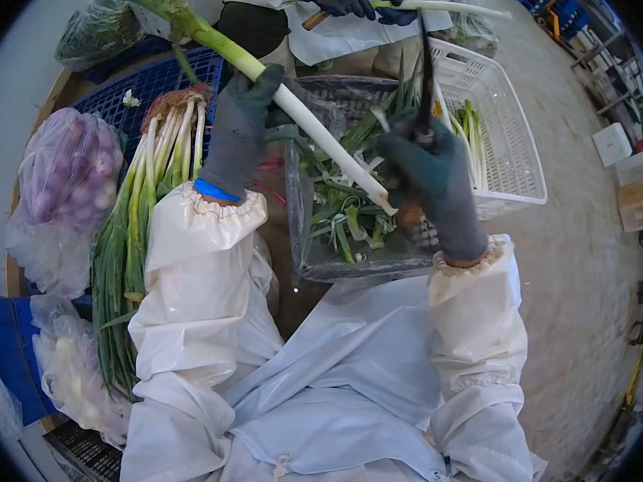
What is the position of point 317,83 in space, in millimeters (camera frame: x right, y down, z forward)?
(-10, -396, 528)

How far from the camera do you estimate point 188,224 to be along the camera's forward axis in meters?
0.195

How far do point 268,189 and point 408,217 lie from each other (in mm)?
641

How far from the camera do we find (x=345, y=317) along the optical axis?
0.503 m

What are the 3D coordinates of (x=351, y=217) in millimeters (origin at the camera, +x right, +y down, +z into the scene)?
(84, -65, 690)

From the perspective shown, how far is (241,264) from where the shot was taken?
28.2 cm

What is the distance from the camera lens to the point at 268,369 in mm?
356

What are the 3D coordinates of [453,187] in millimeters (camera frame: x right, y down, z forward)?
(116, -47, 191)

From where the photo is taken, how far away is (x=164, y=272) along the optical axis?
0.210m

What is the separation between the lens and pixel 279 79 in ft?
0.711

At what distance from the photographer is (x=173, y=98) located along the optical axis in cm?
56.1

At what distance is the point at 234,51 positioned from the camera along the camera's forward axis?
0.200 metres

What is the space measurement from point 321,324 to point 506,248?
0.368m

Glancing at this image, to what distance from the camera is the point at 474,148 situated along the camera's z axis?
80.7 centimetres

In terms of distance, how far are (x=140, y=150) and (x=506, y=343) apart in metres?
0.956
